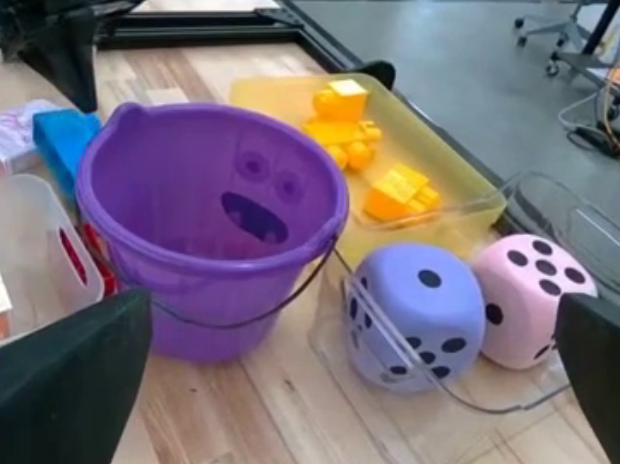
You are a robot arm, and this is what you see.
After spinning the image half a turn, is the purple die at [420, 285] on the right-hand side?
No
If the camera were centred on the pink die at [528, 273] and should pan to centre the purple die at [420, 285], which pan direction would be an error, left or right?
Right
